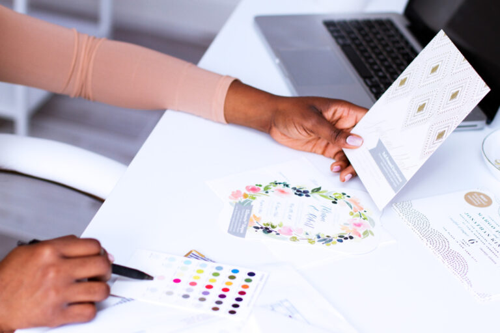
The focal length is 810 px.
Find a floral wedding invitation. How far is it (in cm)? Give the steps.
Location: (297, 209)
Endpoints: (209, 185), (379, 226)
Span in the image = sqrt((379 - 209)^2 + (226 - 185)^2) = 175 px
Physical span: about 18.9 cm
Distance = focal length * physical span / span in the image = 810 * 18.9 / 175 = 87.5 cm
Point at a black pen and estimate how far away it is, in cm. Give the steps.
Location: (114, 266)
Endpoints: (19, 240), (153, 278)
Span in the image = sqrt((153 - 19)^2 + (278 - 240)^2) = 139 px
Physical span: about 13.2 cm
Distance = focal length * physical span / span in the image = 810 * 13.2 / 139 = 76.9 cm
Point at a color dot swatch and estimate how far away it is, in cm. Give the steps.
Location: (192, 283)
Endpoints: (118, 278), (258, 291)
Span in the image = sqrt((258 - 118)^2 + (291 - 278)^2) = 141 px
Physical span: about 13.5 cm
Distance = focal length * physical span / span in the image = 810 * 13.5 / 141 = 77.6 cm
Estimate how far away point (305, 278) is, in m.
0.805
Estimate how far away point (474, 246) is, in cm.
86.5
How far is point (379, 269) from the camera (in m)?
0.826
